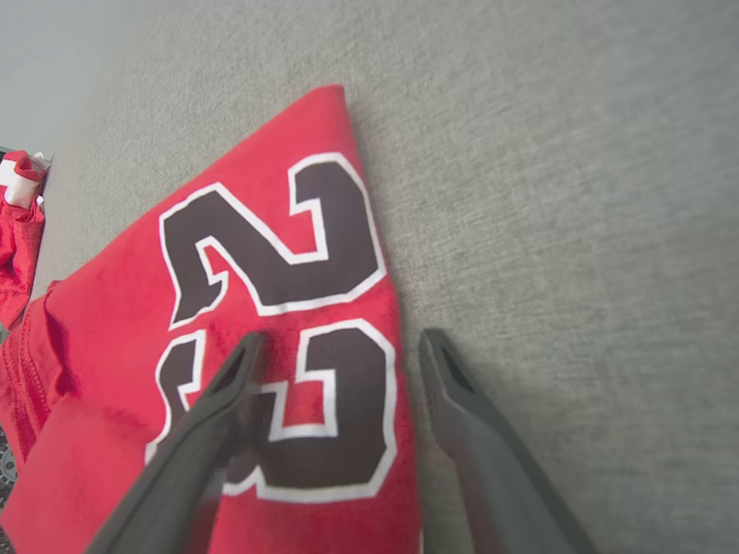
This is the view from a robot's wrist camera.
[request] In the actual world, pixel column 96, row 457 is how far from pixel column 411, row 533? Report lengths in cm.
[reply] ~12.2 centimetres.
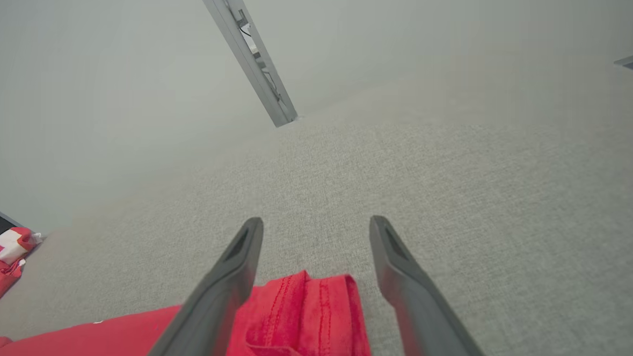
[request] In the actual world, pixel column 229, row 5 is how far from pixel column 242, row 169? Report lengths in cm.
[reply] ~42.2 centimetres.
